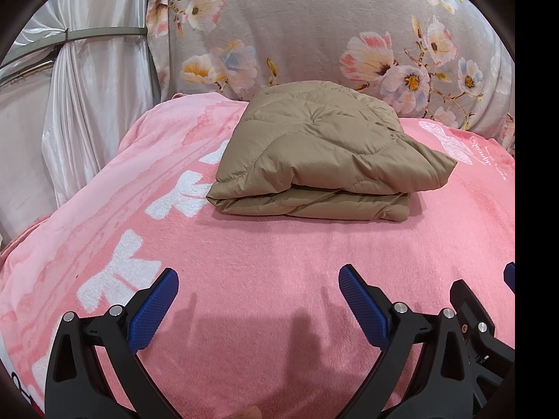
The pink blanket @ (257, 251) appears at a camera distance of 18 centimetres.
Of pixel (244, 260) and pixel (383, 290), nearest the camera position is pixel (383, 290).
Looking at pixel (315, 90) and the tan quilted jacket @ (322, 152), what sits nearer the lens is the tan quilted jacket @ (322, 152).
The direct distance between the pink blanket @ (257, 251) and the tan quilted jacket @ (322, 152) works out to 11 centimetres.
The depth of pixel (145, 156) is 43 centimetres.
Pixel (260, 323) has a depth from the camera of 13 centimetres.
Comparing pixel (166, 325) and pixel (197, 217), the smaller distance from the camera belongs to pixel (166, 325).
